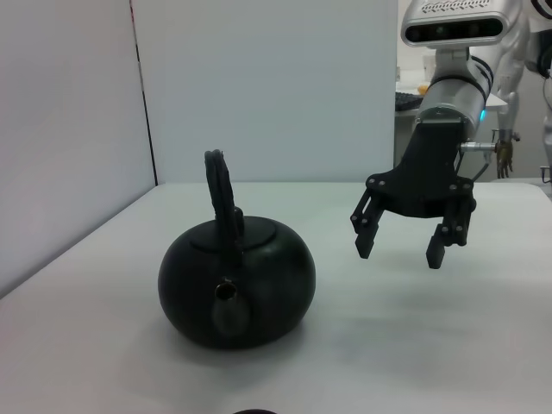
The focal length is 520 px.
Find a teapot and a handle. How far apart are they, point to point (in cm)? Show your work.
Teapot: pixel (236, 275), depth ≈ 39.4 cm
Handle: pixel (228, 217), depth ≈ 40.2 cm
Difference in the image plane ≈ 4.4 cm
Depth difference = 40.2 - 39.4 = 0.8 cm
Straight-line distance = sqrt(difference in the image plane^2 + depth difference^2) = sqrt(4.4^2 + 0.8^2) = 4.5 cm
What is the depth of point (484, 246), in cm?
57.9
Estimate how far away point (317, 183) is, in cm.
84.2
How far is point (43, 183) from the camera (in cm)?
62.1
